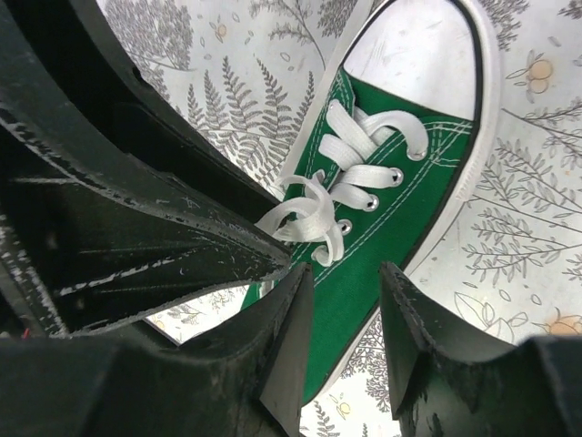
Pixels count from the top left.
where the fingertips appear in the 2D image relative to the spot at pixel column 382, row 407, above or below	above
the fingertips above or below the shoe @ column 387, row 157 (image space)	below
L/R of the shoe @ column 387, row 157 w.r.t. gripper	right
